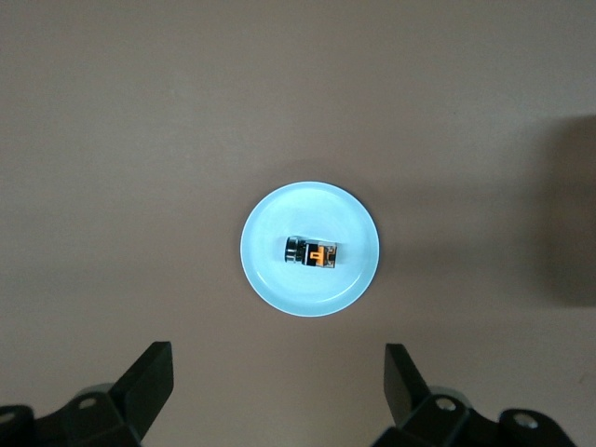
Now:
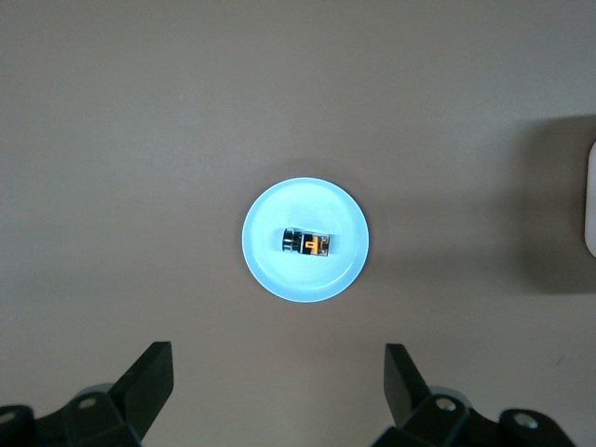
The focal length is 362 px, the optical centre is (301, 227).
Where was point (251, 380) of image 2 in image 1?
[252, 398]
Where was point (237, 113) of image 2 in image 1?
[234, 110]
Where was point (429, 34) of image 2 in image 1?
[448, 22]
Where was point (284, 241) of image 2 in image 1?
[287, 251]
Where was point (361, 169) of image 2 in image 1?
[371, 172]
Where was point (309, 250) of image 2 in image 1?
[314, 262]
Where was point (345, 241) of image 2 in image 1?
[354, 251]
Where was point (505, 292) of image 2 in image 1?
[526, 305]
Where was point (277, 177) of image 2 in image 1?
[279, 180]
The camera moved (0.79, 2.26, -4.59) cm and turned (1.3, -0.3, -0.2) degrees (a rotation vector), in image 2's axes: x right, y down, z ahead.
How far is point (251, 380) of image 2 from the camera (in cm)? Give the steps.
In image 1: (252, 398)
Lens distortion: small
With the camera's turn undone = (252, 398) rotated by (-1.3, 0.3, 0.2) degrees = (253, 408)
Shift in y = 408 - 380 = 28 px
Pixels from centre = 408 - 227 = 181 px
Depth = (focal length * move down - pixels from centre * move ahead) / shift = (362 * 2.26 - 181 * (-4.59)) / 28 = (818.12 - (-830.79)) / 28 = 1648.91 / 28 = 58.9 cm
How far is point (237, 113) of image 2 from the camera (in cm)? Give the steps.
In image 1: (234, 110)
Lens distortion: small
With the camera's turn undone = (234, 110) rotated by (-1.3, 0.3, 0.2) degrees = (237, 119)
Shift in y = 119 - 113 = 6 px, too small to triangulate
Depth by eye ≈ 52.6 cm
